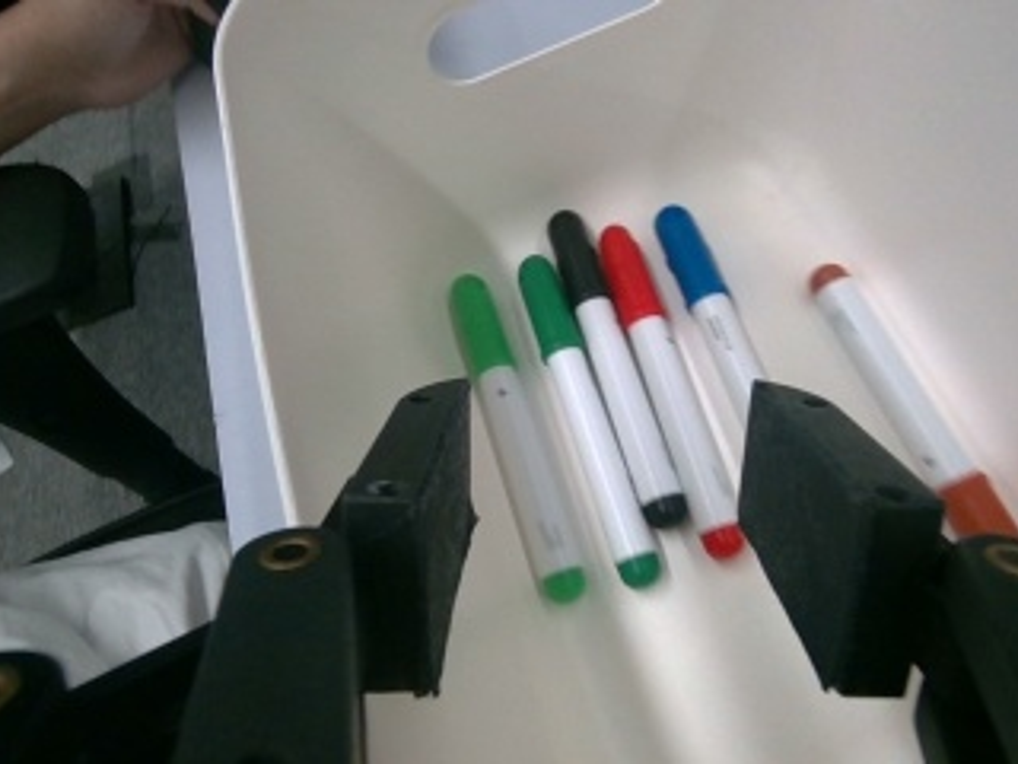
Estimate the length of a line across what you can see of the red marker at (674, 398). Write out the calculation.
Actual span ~ 13.2 cm
Edge pixels: (612, 226), (731, 555)
Apparent span = sqrt((731 - 612)**2 + (555 - 226)**2) = 350 px
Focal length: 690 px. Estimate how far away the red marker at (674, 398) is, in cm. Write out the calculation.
Depth = focal length * actual span / apparent span = 690 * 13.2 / 350 = 26.0 cm
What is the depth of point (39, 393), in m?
0.416
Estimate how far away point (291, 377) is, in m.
0.135
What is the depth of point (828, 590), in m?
0.079
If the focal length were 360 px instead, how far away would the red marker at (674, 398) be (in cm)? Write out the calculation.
Depth = focal length * actual span / apparent span = 360 * 13.2 / 350 = 13.6 cm
